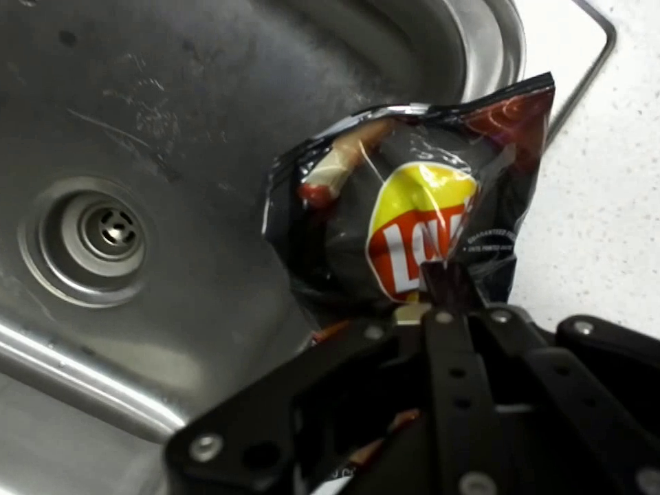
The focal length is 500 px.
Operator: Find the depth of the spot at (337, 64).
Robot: 0.381 m.
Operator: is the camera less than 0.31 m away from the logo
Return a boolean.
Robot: True
